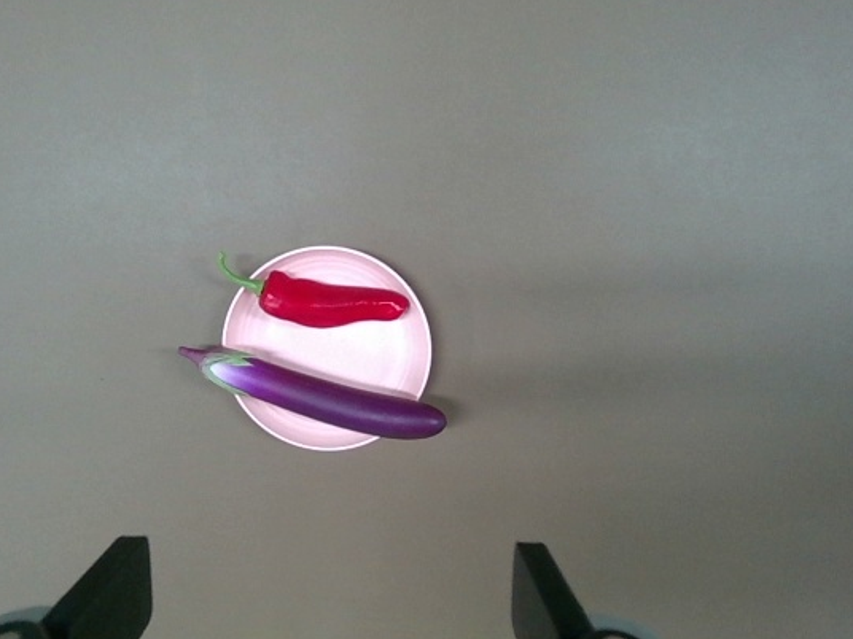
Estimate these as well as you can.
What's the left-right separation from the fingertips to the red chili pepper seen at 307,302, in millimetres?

left: 47 millimetres

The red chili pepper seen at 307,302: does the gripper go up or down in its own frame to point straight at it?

up

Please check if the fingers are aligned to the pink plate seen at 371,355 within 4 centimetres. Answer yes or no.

yes

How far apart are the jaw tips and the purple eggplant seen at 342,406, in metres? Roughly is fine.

0.39 metres

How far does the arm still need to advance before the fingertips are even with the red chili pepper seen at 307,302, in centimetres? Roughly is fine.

40 centimetres

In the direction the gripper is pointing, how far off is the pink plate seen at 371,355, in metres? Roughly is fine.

0.44 metres

